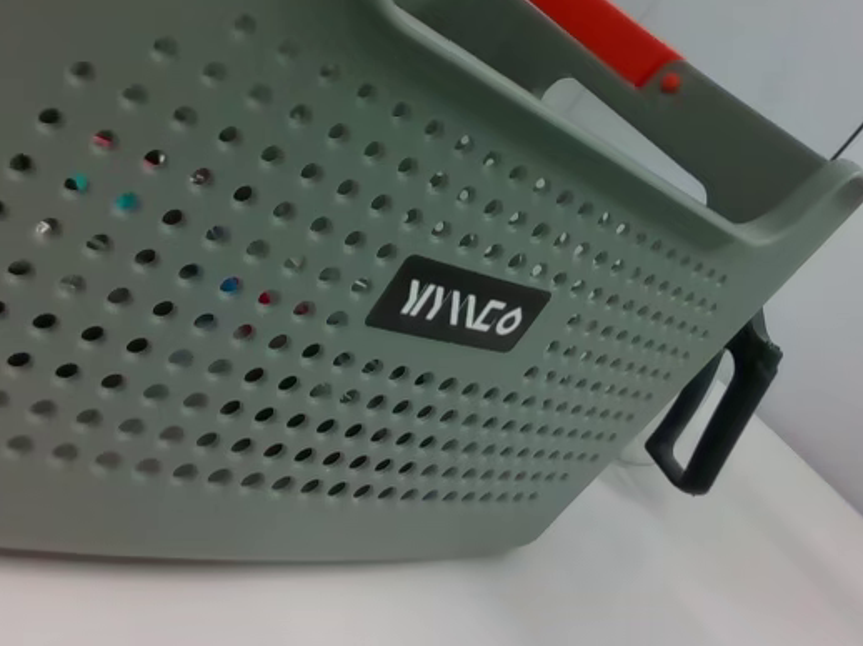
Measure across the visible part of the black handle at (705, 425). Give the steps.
Real span: about 9.3 cm
Opposite edges: (668, 478), (767, 337)
Apparent span = sqrt((767 - 668)^2 + (478 - 337)^2) = 172 px
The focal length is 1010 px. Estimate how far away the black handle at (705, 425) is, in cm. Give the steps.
Distance from the camera = focal length * real span / apparent span = 1010 * 9.3 / 172 = 54.6 cm
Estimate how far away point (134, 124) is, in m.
0.179
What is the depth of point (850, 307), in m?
0.908
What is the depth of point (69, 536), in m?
0.236
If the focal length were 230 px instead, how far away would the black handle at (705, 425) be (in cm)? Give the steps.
Distance from the camera = focal length * real span / apparent span = 230 * 9.3 / 172 = 12.4 cm
